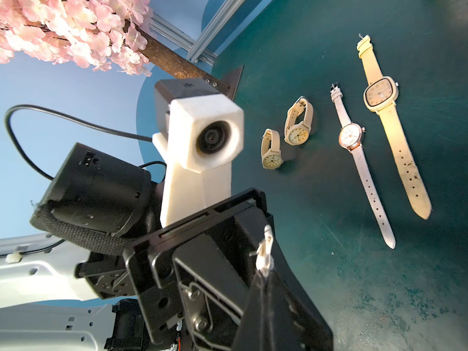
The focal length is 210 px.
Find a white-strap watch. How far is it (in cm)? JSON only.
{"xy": [296, 131], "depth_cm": 31.4}
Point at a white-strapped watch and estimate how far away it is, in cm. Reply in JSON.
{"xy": [381, 93], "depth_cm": 24.7}
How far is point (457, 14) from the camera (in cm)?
21.3
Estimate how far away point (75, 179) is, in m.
0.154
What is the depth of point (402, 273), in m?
0.187
